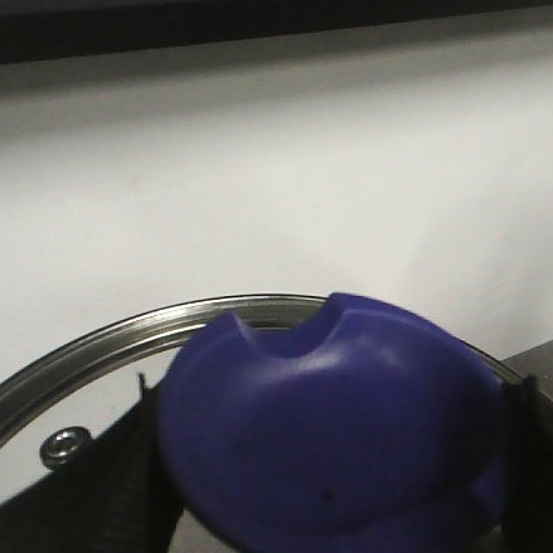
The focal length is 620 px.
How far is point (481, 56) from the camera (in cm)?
40.5
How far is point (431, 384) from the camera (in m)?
0.110
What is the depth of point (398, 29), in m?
0.366
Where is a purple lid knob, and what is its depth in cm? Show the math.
Pixel: (331, 444)
Edges: (159, 433), (504, 433)
Apparent size = 504 − 159 = 345 px
Real size ≈ 5.6 cm
Distance from the camera = focal length × real size ÷ apparent size = 620 × 5.6 ÷ 345 = 10.1 cm
